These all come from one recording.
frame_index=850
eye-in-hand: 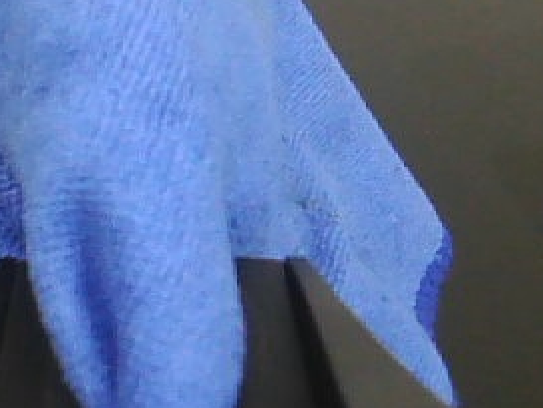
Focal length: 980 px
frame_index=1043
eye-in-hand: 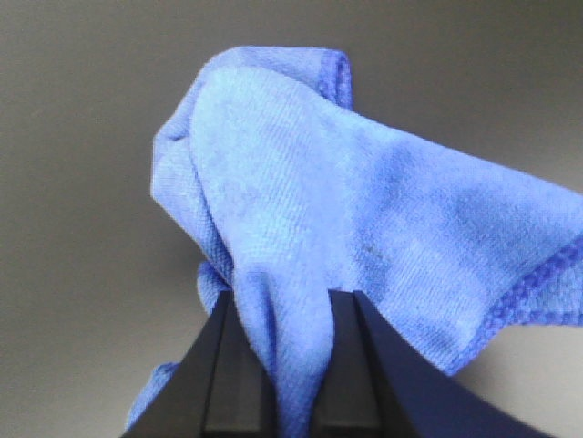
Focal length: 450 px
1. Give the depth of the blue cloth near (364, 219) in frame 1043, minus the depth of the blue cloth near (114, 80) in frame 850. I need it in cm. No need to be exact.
5 centimeters.
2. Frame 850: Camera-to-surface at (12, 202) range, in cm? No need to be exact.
12 centimeters.
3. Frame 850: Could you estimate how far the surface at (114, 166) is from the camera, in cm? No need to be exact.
9 centimeters.
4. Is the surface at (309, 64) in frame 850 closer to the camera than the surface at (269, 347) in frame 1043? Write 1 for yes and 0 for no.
0
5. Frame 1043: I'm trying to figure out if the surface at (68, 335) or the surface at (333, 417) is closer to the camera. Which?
The surface at (333, 417).
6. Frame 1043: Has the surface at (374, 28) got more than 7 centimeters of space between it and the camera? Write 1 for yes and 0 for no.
1
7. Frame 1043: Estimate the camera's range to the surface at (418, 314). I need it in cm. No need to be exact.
14 centimeters.
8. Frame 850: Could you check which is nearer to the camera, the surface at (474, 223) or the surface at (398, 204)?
The surface at (398, 204).
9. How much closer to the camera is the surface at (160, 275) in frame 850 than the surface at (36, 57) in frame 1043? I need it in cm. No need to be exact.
9 centimeters.
